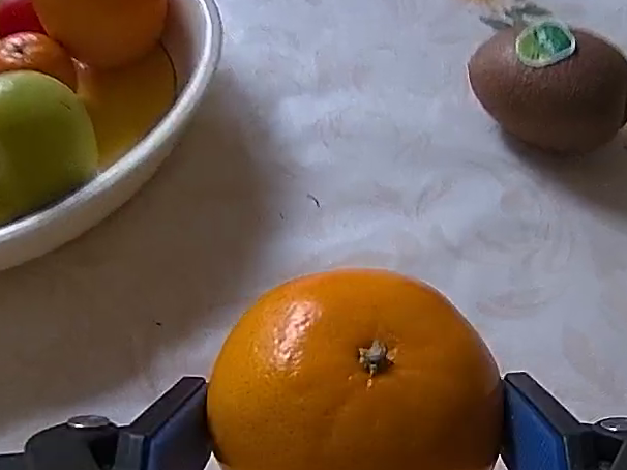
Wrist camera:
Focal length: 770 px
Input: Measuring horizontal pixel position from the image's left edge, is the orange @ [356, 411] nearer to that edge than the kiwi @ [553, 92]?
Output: yes
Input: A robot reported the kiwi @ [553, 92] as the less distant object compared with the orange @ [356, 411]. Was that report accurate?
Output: no
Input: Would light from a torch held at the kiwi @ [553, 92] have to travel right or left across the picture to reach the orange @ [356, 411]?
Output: left
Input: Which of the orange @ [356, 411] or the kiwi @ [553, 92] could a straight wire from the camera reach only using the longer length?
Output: the kiwi
